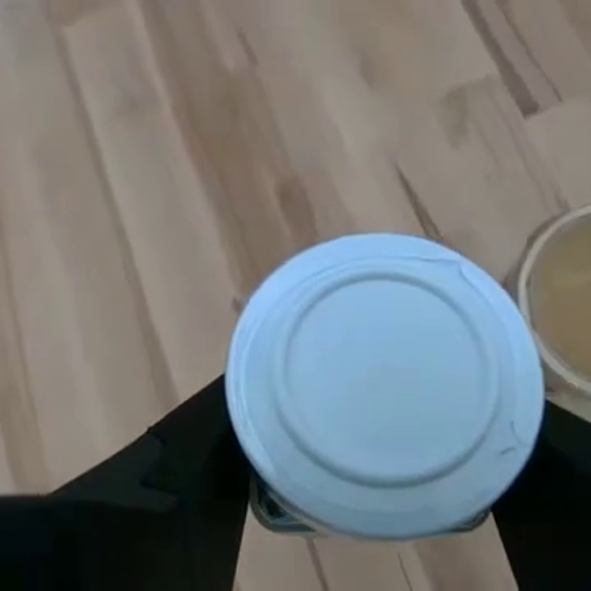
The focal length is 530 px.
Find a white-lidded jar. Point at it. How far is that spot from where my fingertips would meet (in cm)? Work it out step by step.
Where the fingertips would meet: at (369, 390), depth ≈ 10.9 cm
White-lidded jar: at (384, 381), depth ≈ 7.3 cm
Forward = object depth - fingertip depth = 7.3 - 10.9 = -3.6 cm
Right of the fingertips ≈ -0.1 cm
Down from the fingertips ≈ -0.7 cm
Distance = √(forward² + right² + down²) = √((-3.6)² + (-0.1)² + (-0.7)²) = 3.7 cm
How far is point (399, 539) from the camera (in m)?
0.068
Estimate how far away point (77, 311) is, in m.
0.300
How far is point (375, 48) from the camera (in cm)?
29.5
